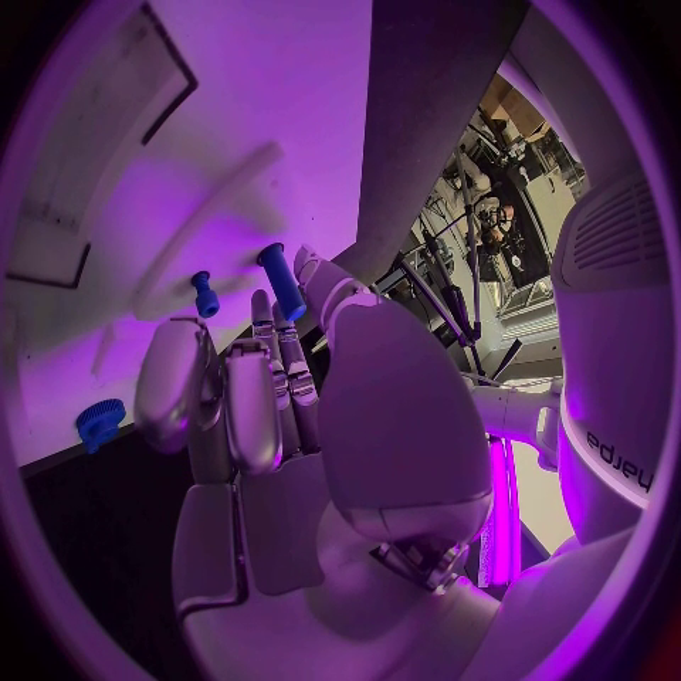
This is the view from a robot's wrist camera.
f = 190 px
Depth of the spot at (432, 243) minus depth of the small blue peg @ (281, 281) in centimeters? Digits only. 46.8
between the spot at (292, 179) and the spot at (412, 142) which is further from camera spot at (412, 142)
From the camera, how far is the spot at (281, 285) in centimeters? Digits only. 11.8
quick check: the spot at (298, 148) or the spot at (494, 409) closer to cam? spot at (298, 148)
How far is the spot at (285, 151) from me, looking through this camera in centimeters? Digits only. 7.3
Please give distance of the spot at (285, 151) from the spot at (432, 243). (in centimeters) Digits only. 65.9
